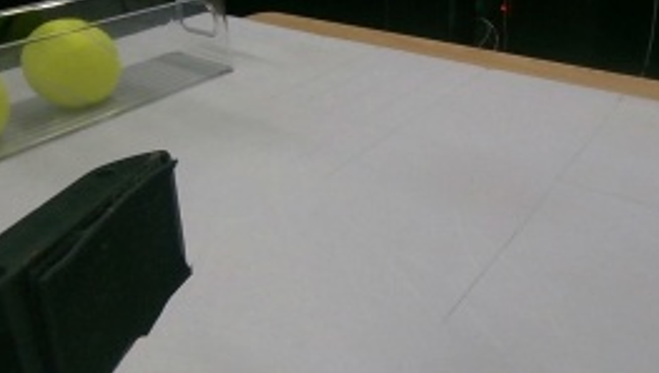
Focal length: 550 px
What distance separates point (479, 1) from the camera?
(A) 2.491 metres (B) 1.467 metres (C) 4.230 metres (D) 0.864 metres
B
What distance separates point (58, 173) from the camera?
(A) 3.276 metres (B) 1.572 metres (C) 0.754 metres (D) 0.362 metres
D
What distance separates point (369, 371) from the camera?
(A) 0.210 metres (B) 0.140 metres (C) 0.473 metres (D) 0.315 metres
A
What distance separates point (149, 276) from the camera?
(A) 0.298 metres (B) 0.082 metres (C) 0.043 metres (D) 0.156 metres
B
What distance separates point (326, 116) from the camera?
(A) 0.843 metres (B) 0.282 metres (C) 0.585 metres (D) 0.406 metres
D
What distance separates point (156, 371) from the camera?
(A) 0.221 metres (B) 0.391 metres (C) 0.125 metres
A
